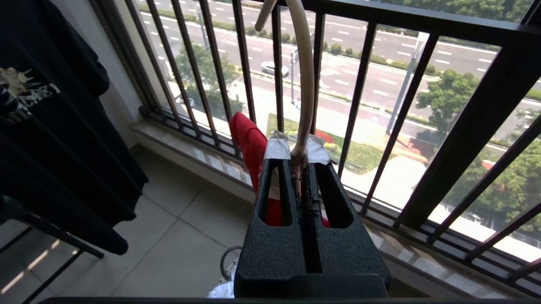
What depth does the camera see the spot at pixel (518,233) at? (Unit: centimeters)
77
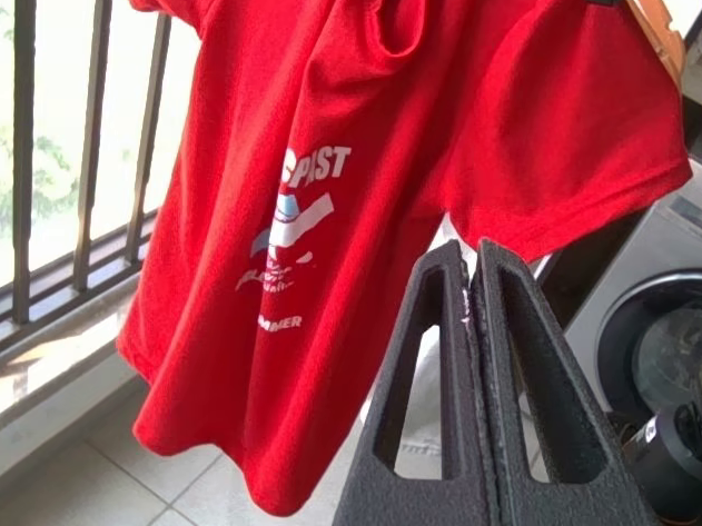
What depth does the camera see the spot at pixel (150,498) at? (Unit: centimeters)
143
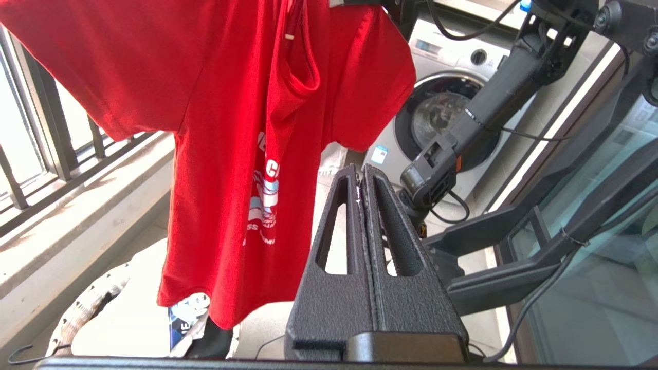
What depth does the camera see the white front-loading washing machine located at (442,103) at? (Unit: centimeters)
148
